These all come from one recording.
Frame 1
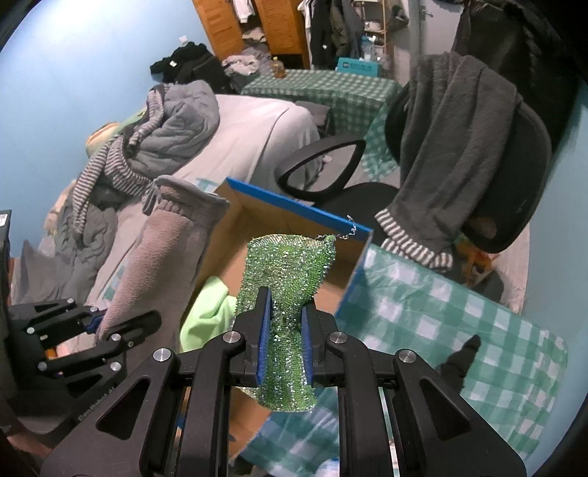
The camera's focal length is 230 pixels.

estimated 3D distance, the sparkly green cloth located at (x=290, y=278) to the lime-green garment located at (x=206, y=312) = 229 millimetres.
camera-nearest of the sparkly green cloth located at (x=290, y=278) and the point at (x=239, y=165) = The sparkly green cloth located at (x=290, y=278).
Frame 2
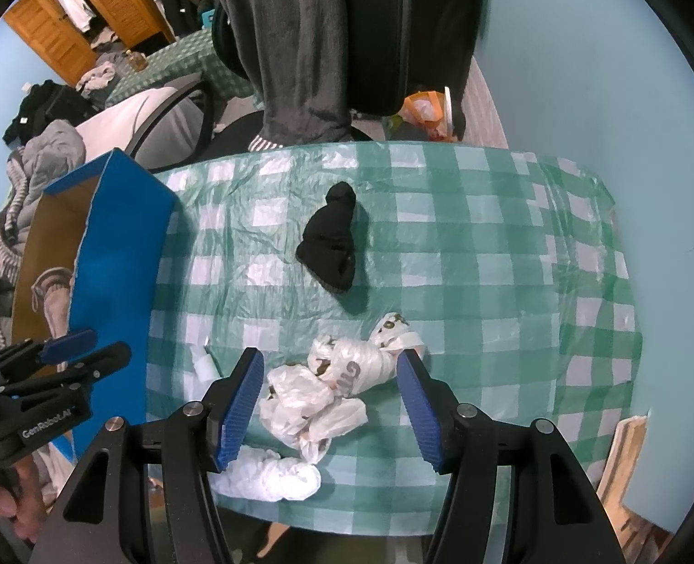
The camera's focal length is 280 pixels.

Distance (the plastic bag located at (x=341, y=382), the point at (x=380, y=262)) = 107 millimetres.
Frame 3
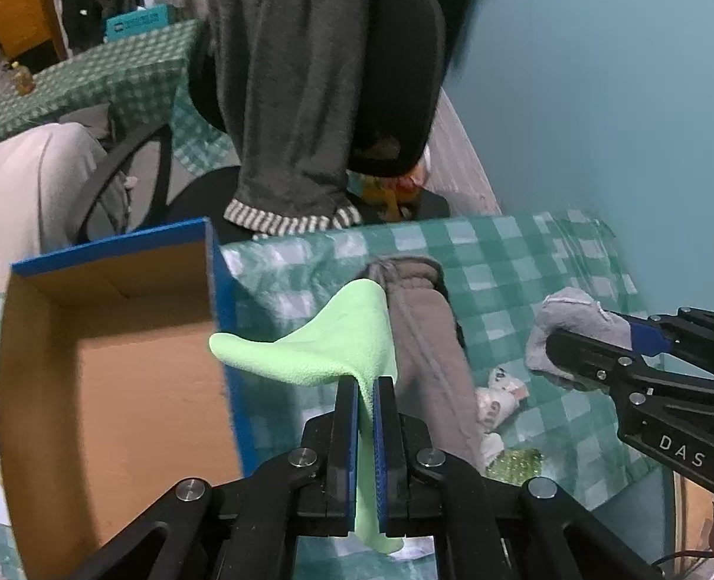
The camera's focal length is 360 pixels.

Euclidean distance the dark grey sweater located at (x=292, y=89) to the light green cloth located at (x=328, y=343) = 521 millimetres.
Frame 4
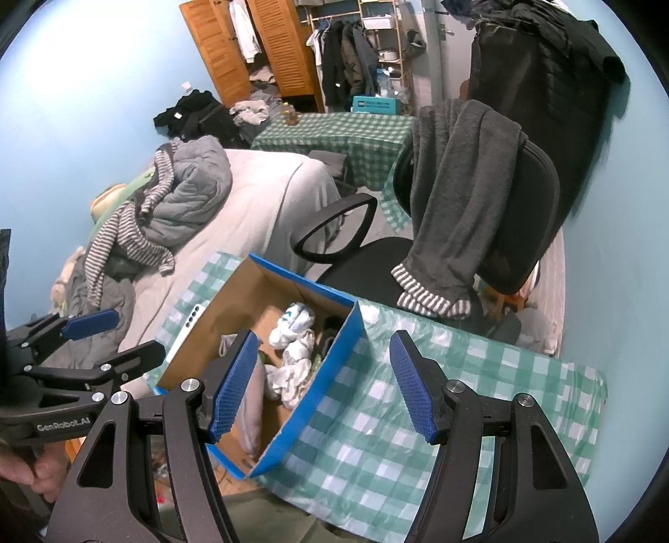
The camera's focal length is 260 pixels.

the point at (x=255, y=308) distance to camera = 502 millimetres.
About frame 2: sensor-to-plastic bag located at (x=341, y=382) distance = 185 millimetres.
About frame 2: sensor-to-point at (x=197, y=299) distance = 251 millimetres.
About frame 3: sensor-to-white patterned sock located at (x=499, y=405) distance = 299 millimetres.
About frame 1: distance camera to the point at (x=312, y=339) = 79 millimetres.
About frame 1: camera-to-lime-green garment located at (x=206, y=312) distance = 305 millimetres.
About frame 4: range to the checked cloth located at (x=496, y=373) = 332 millimetres.
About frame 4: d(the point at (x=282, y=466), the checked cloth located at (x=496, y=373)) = 383 millimetres.
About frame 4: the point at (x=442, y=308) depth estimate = 608 millimetres.
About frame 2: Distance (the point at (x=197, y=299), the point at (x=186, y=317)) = 22 millimetres.
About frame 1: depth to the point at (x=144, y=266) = 136 millimetres.
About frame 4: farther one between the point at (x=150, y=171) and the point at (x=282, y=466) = The point at (x=150, y=171).
